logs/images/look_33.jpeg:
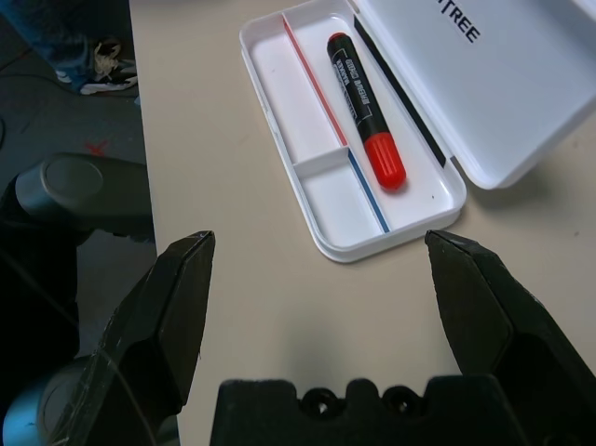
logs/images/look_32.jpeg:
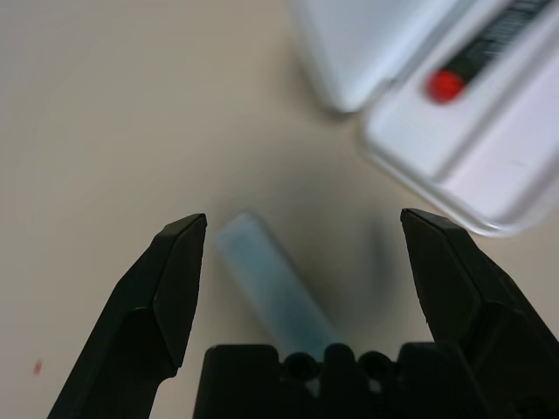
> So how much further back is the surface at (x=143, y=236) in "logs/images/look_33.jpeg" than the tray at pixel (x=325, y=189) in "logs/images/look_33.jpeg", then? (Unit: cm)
27.6 cm behind.
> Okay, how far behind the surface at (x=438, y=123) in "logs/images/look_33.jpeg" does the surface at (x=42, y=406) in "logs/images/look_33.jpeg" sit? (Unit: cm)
7.1 cm behind.
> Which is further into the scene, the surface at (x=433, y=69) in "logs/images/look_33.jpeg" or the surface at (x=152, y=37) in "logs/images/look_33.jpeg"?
That would be the surface at (x=152, y=37) in "logs/images/look_33.jpeg".
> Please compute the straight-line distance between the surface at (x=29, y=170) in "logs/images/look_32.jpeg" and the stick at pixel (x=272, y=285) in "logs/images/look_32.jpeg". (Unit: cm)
Best guess: 17.0 cm.
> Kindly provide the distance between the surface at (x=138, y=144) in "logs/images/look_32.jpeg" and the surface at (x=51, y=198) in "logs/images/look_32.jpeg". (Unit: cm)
It's about 6.3 cm.
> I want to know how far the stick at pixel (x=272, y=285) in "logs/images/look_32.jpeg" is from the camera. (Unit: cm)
The stick at pixel (x=272, y=285) in "logs/images/look_32.jpeg" sits about 17.1 cm away.
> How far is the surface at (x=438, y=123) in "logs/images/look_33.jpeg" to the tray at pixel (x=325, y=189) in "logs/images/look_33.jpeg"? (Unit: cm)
~7.8 cm
